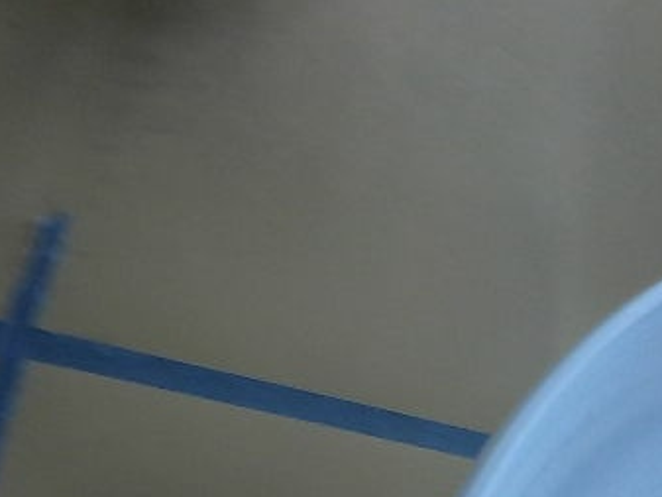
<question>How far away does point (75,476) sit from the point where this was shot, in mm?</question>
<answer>approx. 259 millimeters</answer>
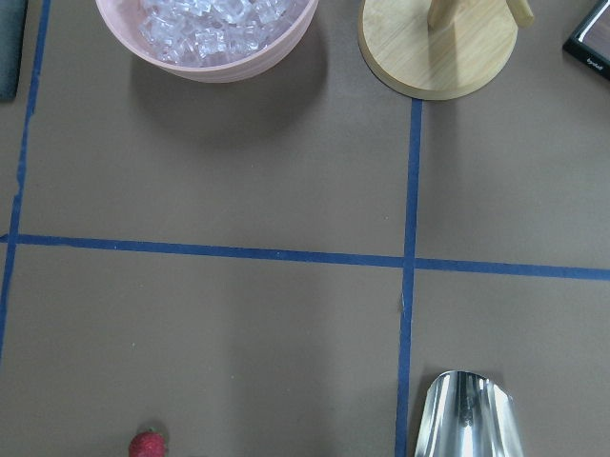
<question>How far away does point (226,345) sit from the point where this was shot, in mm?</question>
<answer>approx. 420 millimeters</answer>
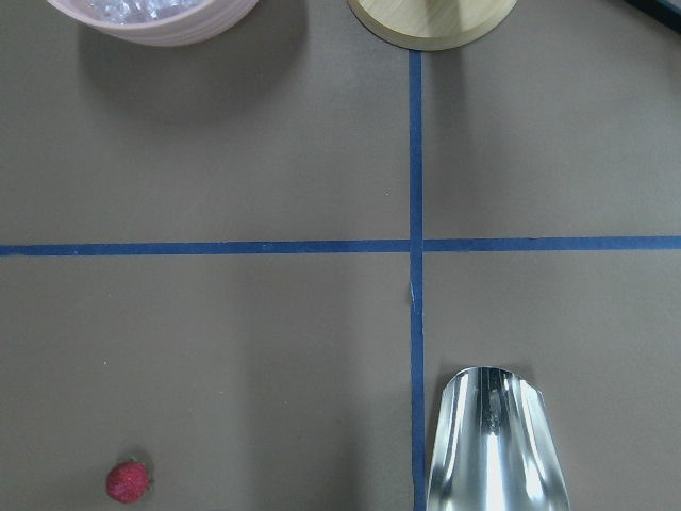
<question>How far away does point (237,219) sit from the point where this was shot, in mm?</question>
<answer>approx. 406 millimeters</answer>
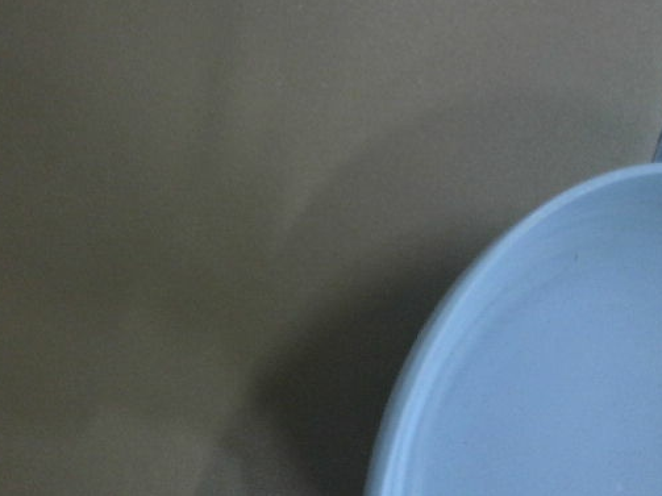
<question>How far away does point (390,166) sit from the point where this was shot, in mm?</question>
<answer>approx. 182 millimeters</answer>
